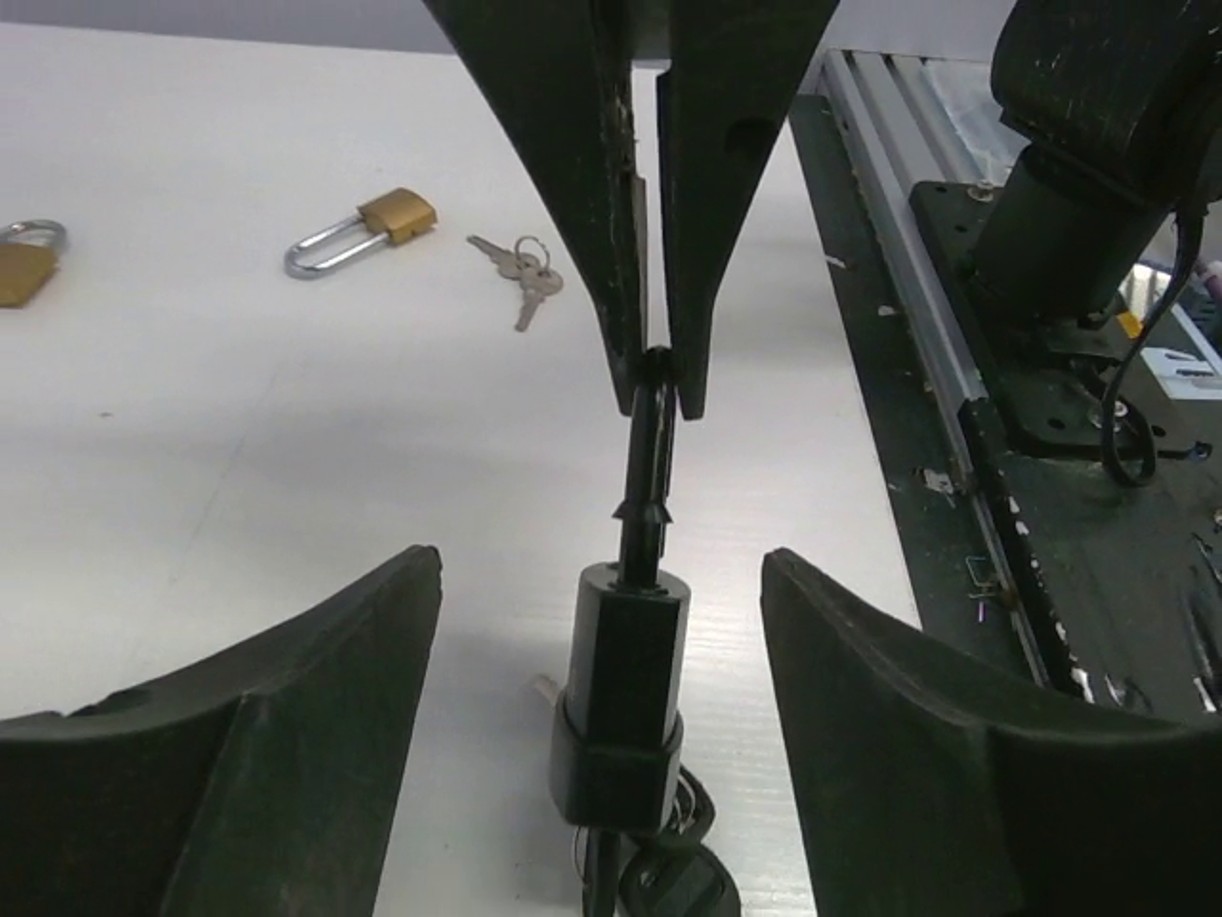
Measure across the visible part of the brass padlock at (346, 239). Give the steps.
True size ≈ 7.4 cm
Edges: (285, 268), (427, 203)
Apparent size = sqrt((427 - 285)^2 + (268 - 203)^2) = 156 px
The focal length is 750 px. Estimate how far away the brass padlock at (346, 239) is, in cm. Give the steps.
Depth = focal length * true size / apparent size = 750 * 7.4 / 156 = 35.6 cm
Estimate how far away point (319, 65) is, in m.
0.492
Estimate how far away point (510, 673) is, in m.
0.218
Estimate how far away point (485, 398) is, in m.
0.293
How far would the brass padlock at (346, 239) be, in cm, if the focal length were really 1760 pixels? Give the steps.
Depth = focal length * true size / apparent size = 1760 * 7.4 / 156 = 83.5 cm
